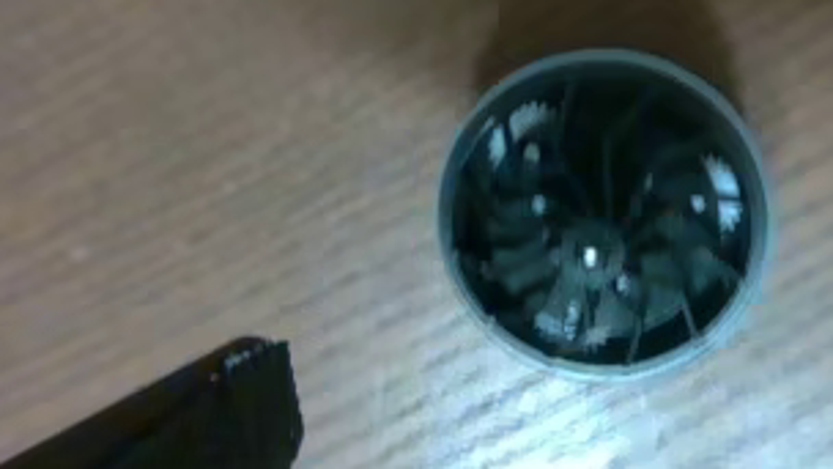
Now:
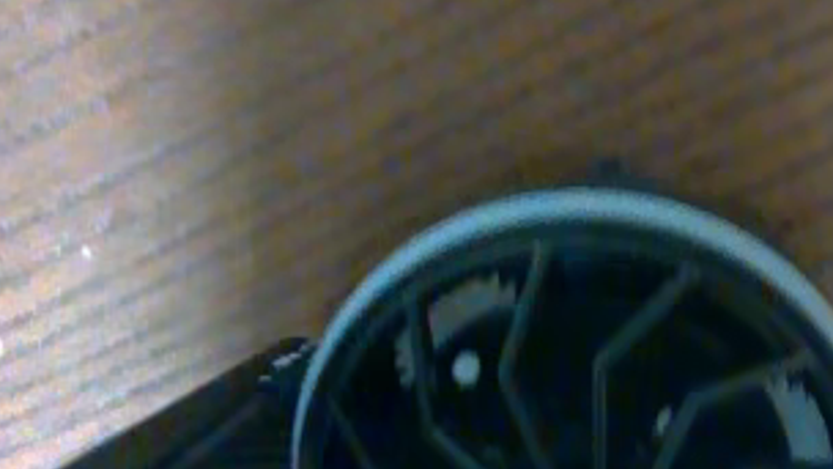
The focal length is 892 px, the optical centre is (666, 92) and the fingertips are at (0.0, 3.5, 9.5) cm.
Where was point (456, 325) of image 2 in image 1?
[523, 128]
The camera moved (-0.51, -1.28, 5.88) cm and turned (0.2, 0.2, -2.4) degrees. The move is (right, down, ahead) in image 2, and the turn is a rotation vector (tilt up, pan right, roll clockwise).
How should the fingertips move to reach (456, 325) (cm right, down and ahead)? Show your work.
Match in image 1: (523, 128)
Lens distortion: small
With the camera's turn undone = (523, 128) rotated by (-0.2, -0.2, 2.4) degrees = (518, 125)
Parallax in y = 125 - 325 = -200 px
Pixels from centre = 125 - 92 = 33 px
Depth = (focal length × move down - pixels from centre × move ahead) / parallax = (892 × (-1.28) - 33 × 5.88) / (-200) = (-1141.76 - 194.04) / (-200) = -1335.8 / (-200) = 6.7 cm
Right of the camera = (x - centre x) × depth / focal length = (456 - 666) × 6.7 / 892 = -1.6 cm
Down from the camera = (y - centre y) × depth / focal length = (325 - 92) × 6.7 / 892 = 1.8 cm
Offset = (right, down, depth) - fingertips = (-1.6, 1.8, 6.7) - (0.0, 3.5, 9.5) = (-1.6, -1.7, -2.8) cm
Would the fingertips close on that exact spot? no
